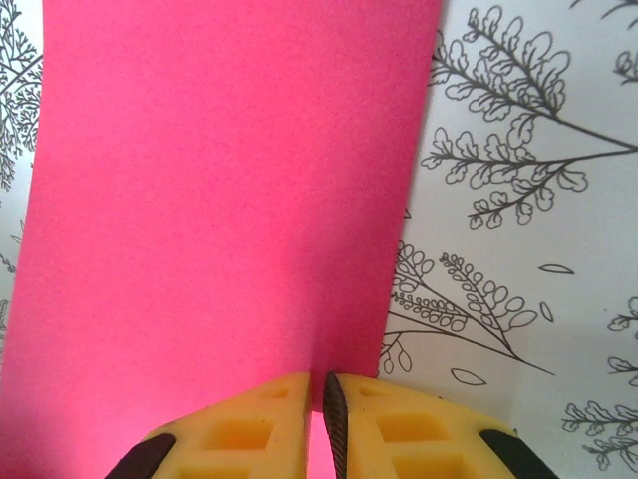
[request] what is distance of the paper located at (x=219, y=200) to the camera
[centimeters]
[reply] 8.8 centimeters
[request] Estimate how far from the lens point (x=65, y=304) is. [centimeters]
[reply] 12.1 centimeters
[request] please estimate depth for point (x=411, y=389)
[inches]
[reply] 3.3 inches
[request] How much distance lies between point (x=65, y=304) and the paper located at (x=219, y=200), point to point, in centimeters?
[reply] 7.2 centimeters
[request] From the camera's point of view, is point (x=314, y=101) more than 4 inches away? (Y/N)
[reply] N
